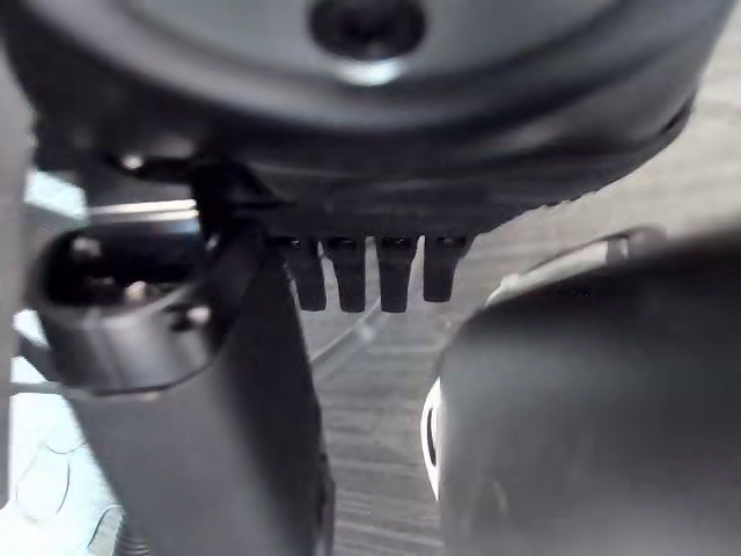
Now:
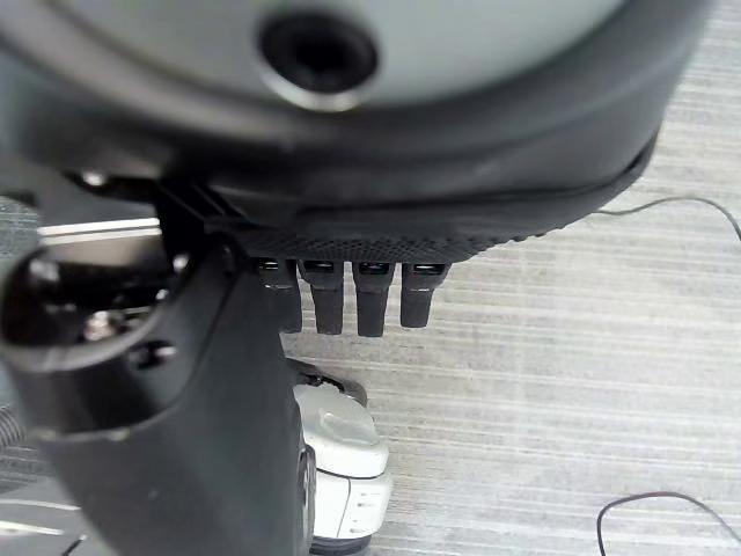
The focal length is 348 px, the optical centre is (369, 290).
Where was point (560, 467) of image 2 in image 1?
out of view
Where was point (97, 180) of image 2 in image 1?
moved
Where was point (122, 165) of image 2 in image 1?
moved
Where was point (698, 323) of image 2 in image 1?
out of view
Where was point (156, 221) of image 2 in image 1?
moved
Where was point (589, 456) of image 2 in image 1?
out of view
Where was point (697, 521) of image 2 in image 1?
out of view
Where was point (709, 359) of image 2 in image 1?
out of view
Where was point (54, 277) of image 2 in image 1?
moved
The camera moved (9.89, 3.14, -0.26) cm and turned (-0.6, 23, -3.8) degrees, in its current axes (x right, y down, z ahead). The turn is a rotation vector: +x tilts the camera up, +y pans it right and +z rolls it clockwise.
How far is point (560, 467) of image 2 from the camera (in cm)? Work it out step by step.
Same point in image 1: out of view, so can't triangulate
Estimated depth ≈ 55.9 cm
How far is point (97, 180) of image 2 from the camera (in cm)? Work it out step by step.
Same point in image 1: it moved, so can't triangulate
Estimated depth ≈ 5.0 cm
